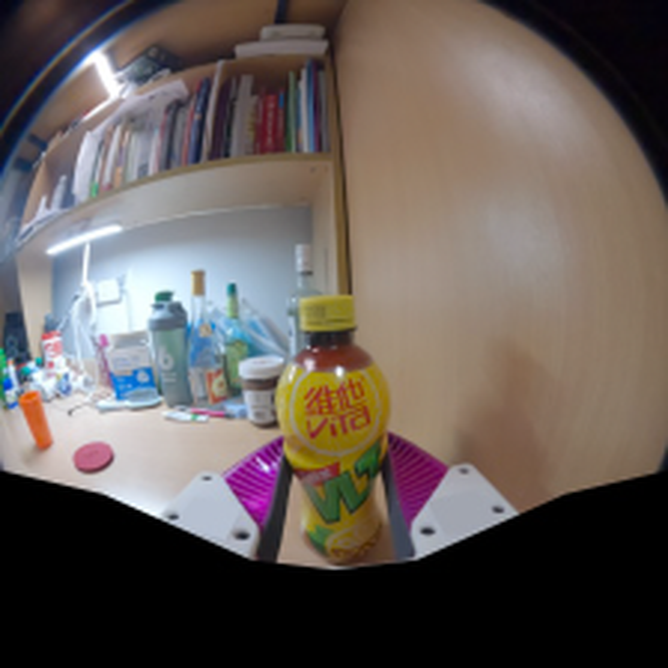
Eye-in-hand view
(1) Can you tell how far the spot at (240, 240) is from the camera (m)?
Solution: 0.723 m
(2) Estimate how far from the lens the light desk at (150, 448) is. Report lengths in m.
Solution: 0.297 m
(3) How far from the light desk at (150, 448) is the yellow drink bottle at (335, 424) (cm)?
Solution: 37.7 cm
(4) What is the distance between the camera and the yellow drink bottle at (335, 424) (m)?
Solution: 0.103 m
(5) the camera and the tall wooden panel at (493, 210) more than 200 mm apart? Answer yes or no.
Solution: No
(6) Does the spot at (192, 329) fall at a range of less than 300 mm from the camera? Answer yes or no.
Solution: No
